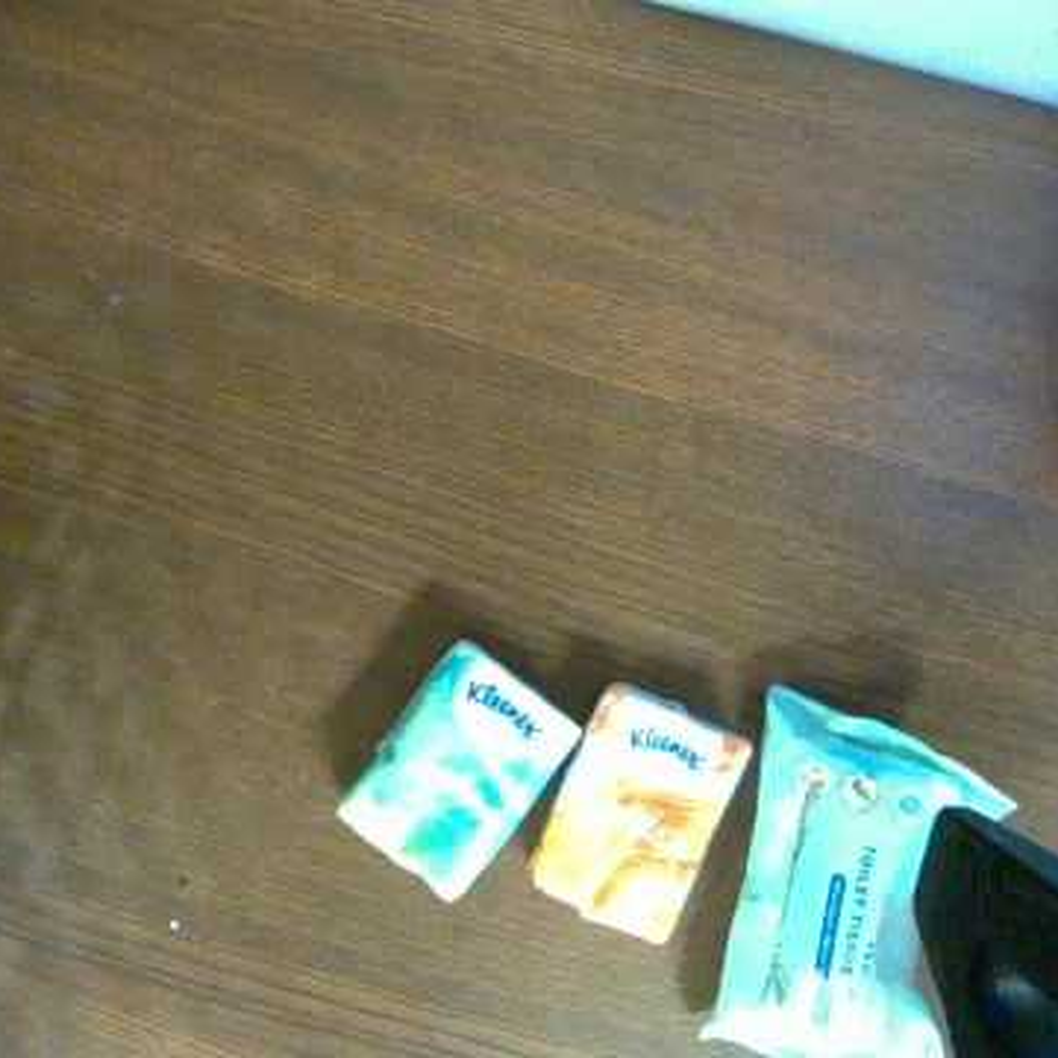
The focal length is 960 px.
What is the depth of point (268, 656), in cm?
36.4
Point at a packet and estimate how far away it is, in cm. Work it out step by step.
Pixel: (474, 747)
Edge pixels: (391, 859), (522, 685)
Span in pixels = sqrt((522 - 391)**2 + (859 - 685)**2) = 218 px
Real span ~ 7.5 cm
Distance = focal length * real span / span in pixels = 960 * 7.5 / 218 = 33.0 cm
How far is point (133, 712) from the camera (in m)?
0.365
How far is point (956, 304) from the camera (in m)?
0.360
